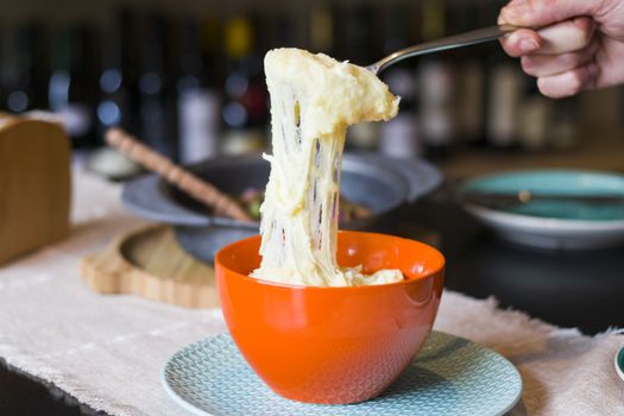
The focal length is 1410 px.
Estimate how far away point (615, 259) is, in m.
1.159
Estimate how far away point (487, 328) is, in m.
0.996
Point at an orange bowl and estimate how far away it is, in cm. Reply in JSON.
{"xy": [332, 320], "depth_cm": 82.2}
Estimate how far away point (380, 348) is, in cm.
83.5
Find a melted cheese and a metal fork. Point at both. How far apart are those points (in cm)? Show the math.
Melted cheese: at (313, 165), depth ≈ 87.2 cm
Metal fork: at (443, 45), depth ≈ 96.7 cm
Gap in the image plane ≈ 12.4 cm
Depth gap = 96.7 - 87.2 = 9.5 cm
Distance = √(gap in the image plane² + depth gap²) = √(12.4² + 9.5²) = 15.6 cm
